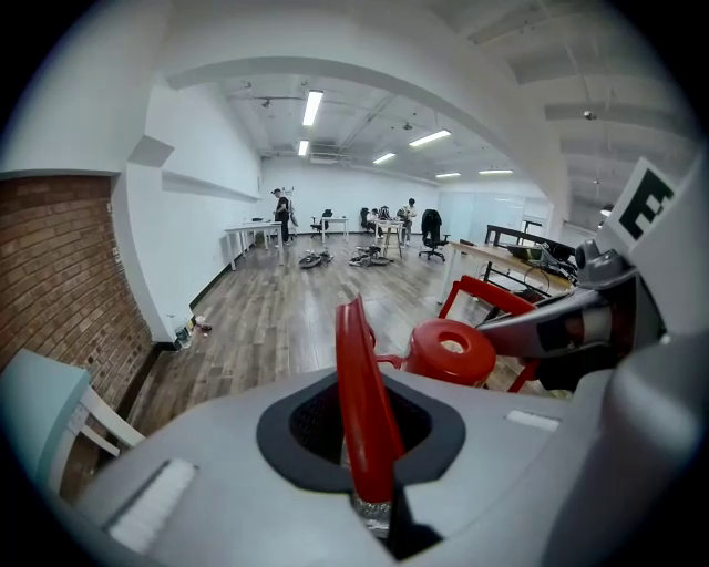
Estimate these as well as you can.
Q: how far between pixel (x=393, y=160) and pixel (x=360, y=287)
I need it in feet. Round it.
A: About 20 ft.
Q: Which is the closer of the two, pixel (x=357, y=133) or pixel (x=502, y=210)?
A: Pixel (x=357, y=133).
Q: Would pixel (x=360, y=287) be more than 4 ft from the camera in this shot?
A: Yep.
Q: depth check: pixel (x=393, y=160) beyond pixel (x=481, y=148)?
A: Yep.
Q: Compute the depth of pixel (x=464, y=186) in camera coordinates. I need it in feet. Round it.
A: About 18 ft.
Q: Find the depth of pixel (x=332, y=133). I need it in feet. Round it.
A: About 13 ft.
